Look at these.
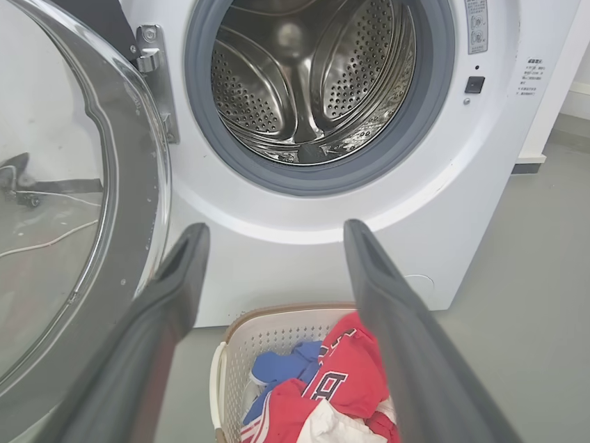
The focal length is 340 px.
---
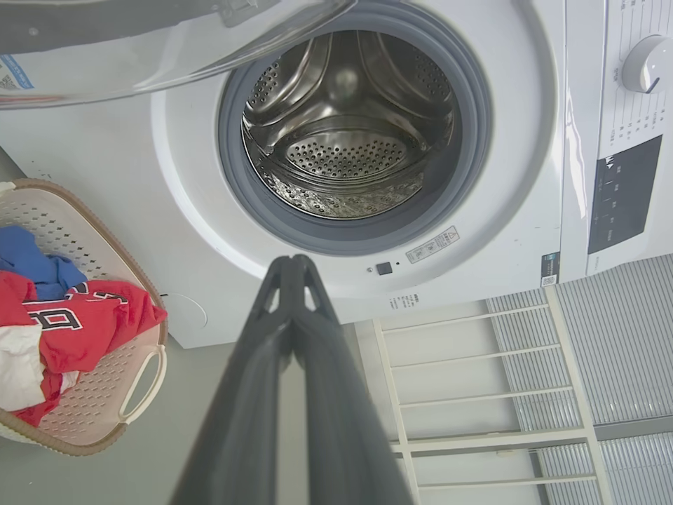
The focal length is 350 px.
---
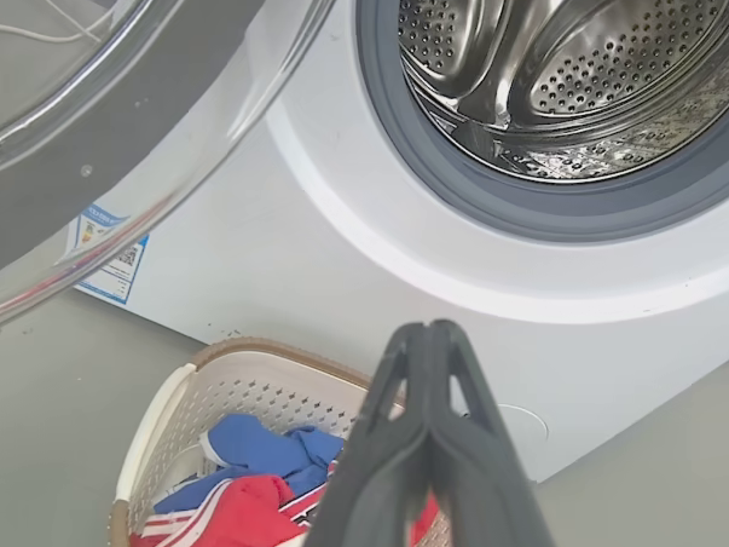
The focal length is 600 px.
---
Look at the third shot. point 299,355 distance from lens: 53.8 cm
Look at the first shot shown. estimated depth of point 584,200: 111.0 cm
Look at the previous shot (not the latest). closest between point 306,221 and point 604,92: Point 604,92
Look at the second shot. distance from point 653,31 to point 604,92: 6.8 cm
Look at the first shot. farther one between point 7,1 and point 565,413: Point 565,413
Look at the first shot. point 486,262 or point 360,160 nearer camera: Point 360,160
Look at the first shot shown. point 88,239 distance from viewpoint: 31.7 cm
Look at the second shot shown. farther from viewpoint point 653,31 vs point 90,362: Point 90,362
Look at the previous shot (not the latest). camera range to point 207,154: 45.0 cm
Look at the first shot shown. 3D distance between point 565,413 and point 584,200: 82.5 cm
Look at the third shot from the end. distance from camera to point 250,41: 71.8 cm
